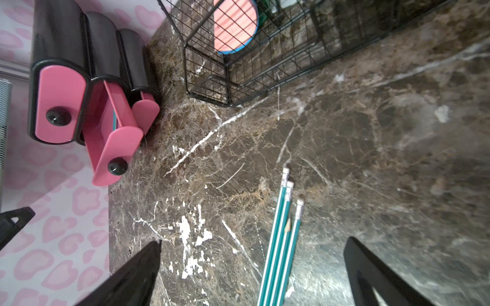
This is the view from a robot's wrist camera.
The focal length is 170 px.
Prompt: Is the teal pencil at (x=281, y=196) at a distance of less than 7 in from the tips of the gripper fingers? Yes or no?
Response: yes

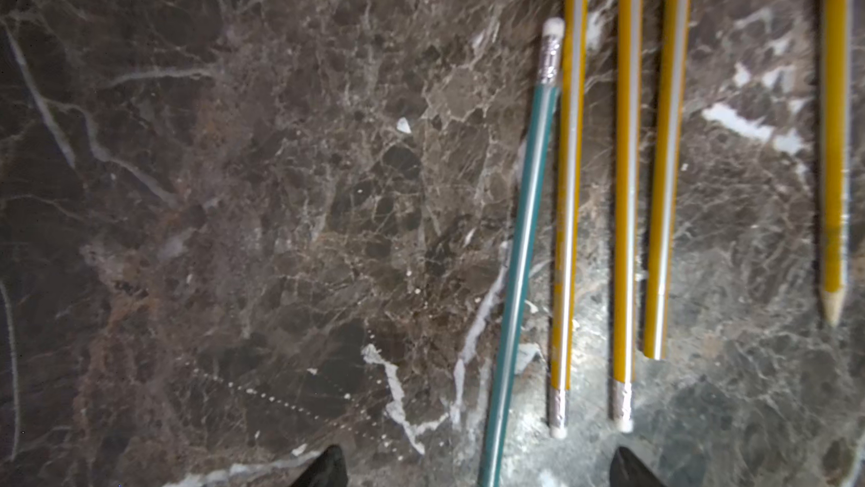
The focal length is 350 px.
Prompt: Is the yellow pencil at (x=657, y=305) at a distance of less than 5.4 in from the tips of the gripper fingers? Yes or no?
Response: yes

